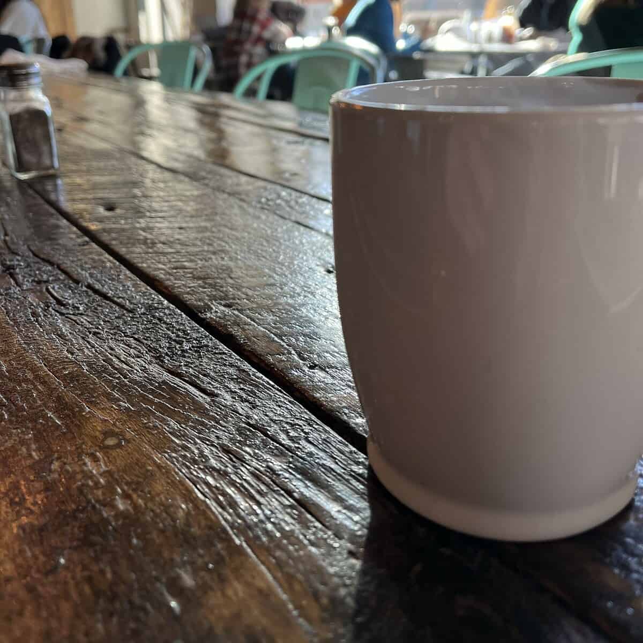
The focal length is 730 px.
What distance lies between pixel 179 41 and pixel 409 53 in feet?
5.18

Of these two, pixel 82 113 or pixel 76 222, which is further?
pixel 82 113

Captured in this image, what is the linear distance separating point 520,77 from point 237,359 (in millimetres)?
142

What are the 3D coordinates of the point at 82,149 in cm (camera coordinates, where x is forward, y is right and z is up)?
(76, -25, 18)

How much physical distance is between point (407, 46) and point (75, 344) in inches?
131

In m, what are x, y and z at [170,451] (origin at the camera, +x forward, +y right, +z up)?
(0.22, -0.04, -0.04)

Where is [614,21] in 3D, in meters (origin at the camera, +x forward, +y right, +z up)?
(1.22, 0.49, 0.50)

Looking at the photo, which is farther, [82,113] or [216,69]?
[216,69]

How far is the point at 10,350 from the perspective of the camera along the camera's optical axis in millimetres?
293

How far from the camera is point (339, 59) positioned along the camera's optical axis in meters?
1.24

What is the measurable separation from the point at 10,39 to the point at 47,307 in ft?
11.8

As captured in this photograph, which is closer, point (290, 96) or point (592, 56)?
point (592, 56)

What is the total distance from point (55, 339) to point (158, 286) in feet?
0.25

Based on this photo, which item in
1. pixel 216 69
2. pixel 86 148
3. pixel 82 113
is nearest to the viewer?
pixel 86 148

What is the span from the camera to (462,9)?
15.2ft

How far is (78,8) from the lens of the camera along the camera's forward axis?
5.66 metres

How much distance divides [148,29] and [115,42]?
2.10 metres

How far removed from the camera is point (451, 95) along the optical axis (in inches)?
8.2

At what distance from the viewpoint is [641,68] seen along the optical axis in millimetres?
812

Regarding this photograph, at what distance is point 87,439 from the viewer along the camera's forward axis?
0.74 feet

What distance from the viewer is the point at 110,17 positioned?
5.82 meters

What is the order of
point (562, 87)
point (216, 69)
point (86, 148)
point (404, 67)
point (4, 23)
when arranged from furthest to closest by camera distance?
point (4, 23) → point (216, 69) → point (404, 67) → point (86, 148) → point (562, 87)

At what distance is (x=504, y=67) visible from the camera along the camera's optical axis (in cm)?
235
